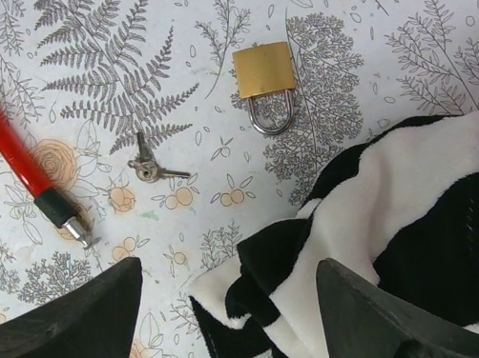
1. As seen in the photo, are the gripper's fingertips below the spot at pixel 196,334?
no
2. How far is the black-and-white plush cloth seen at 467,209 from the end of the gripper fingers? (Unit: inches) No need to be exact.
roughly 4 in
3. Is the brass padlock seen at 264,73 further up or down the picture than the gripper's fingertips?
up
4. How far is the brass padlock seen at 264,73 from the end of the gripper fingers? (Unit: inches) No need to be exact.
roughly 6 in
